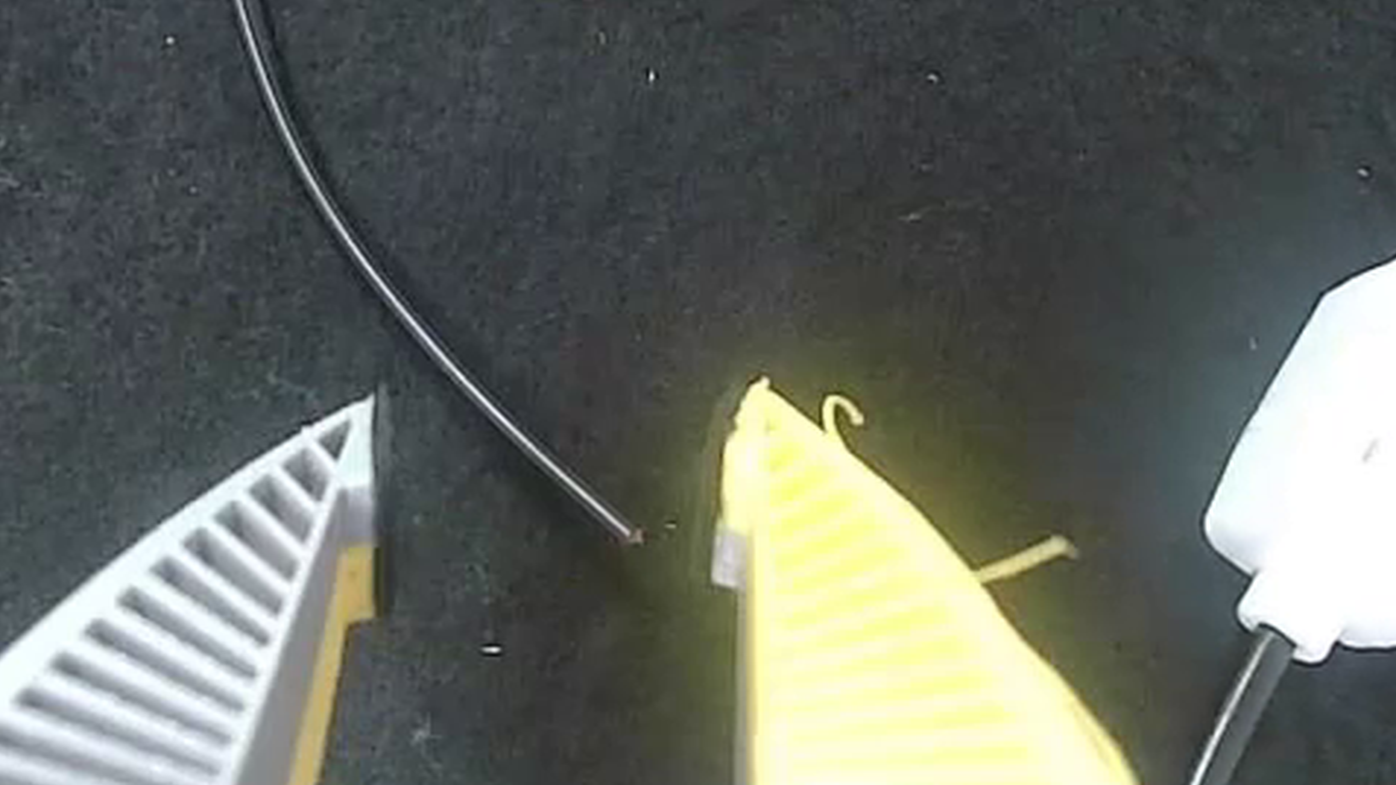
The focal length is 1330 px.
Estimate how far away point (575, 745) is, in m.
0.165
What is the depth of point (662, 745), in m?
0.166
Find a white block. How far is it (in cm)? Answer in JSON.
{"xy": [1365, 446], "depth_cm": 17.7}
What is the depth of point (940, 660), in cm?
8.9
